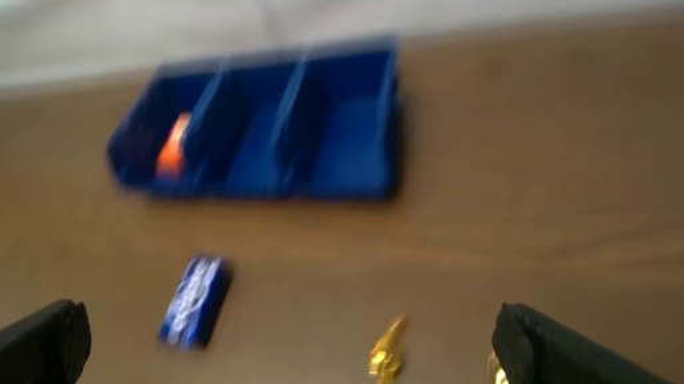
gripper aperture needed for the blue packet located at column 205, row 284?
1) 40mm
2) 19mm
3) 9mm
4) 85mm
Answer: 1) 40mm
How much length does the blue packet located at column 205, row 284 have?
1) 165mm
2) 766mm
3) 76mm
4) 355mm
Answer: 3) 76mm
